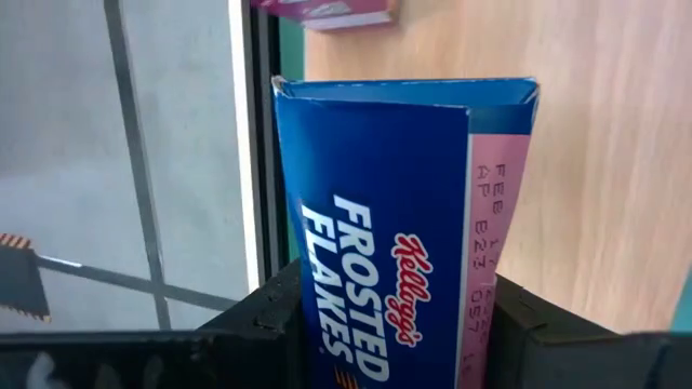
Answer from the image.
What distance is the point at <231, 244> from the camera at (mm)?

It's 1342 mm away.

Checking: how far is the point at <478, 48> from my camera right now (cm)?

I'd estimate 16 cm.

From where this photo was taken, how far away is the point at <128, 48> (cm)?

127 cm or so.

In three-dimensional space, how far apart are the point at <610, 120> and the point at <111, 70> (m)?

I get 1.62 m.

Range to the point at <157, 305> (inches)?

Roughly 62 in.

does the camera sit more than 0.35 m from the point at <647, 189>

No.

